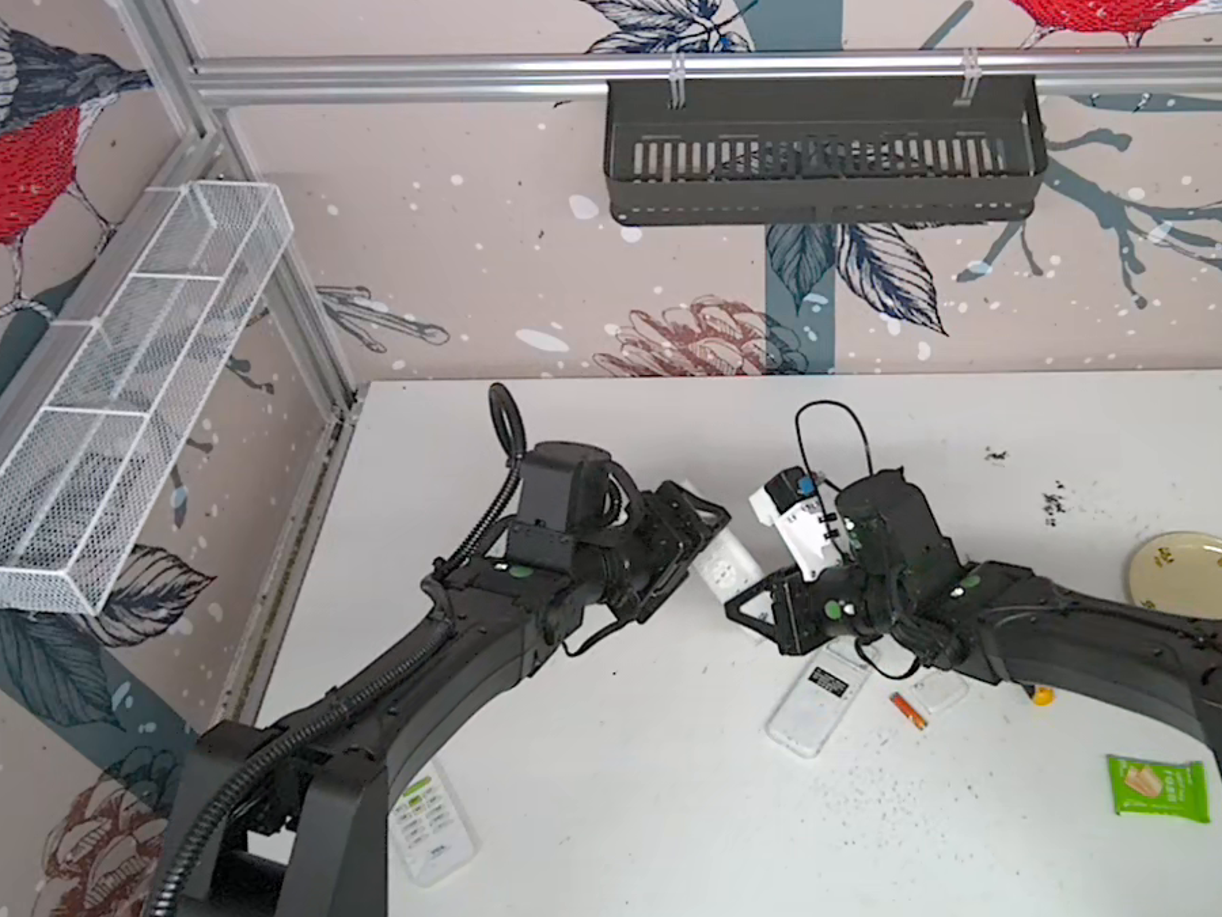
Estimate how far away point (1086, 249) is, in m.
1.131
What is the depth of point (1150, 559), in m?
1.056
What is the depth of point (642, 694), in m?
0.961
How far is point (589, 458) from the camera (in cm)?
71.8
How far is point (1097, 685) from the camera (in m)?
0.597
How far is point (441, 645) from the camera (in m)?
0.575
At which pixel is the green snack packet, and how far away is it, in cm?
(1169, 788), 88.4 cm
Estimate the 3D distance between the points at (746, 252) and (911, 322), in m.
0.230
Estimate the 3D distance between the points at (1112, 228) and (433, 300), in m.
0.790
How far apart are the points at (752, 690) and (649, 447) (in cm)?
40.4
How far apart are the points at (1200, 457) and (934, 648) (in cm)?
62.8
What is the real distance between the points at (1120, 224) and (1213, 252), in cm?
12.0
